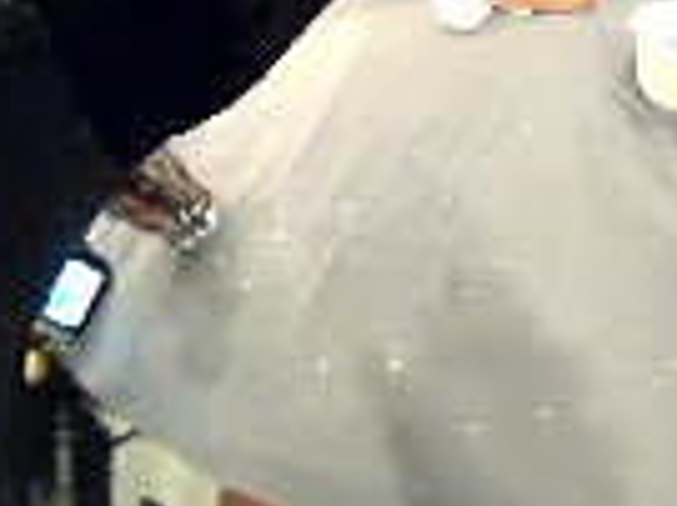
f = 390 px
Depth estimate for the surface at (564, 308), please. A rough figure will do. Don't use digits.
two hundred fifty-five millimetres

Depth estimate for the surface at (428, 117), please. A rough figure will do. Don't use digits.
three hundred eighty-three millimetres

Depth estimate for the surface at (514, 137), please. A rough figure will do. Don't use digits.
three hundred twenty-three millimetres

